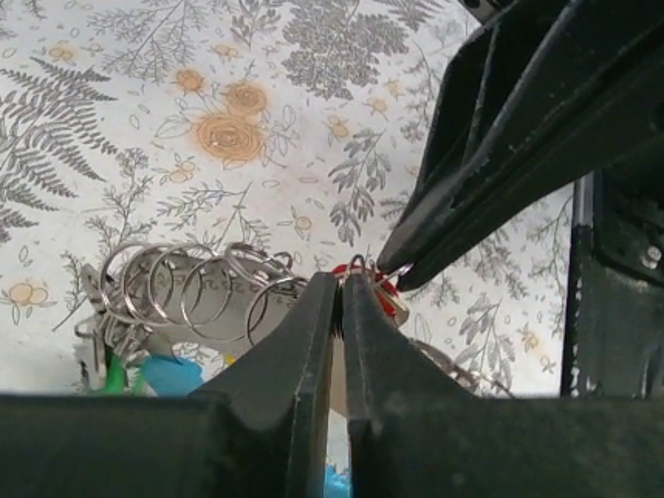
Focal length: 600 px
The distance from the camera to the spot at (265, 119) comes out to 39.4 cm.
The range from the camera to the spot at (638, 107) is 13.2 cm.
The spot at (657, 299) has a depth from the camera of 38.8 cm.
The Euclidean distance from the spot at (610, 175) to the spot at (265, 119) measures 25.9 cm.
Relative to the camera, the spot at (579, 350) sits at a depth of 34.8 cm.
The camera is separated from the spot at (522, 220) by 40.3 cm.
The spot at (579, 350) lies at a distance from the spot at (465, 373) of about 8.8 cm.
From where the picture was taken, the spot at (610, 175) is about 44.1 cm away.
